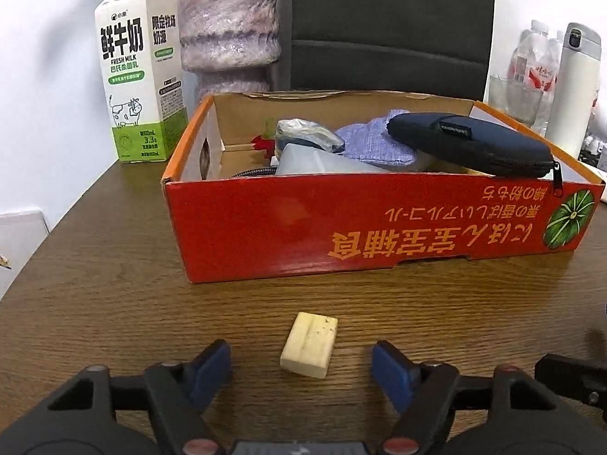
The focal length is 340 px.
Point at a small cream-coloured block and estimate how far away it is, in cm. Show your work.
Position in the image: (310, 345)
Edge pixels: (287, 338), (333, 350)
Size in pixels = √((333 - 287)² + (350 - 338)²) = 48 px
Actual size ≈ 2.3 cm
Distance from the camera = focal length · actual size / size in pixels = 340 · 2.3 / 48 = 16.3 cm
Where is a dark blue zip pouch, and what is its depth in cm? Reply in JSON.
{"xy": [470, 142], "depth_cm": 17.9}
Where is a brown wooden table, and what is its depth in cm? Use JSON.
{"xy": [122, 278], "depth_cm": 21.3}
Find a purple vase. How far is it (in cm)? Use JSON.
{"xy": [230, 25], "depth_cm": 31.5}
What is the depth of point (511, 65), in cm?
42.8
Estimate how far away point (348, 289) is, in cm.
20.6
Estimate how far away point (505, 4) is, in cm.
36.2
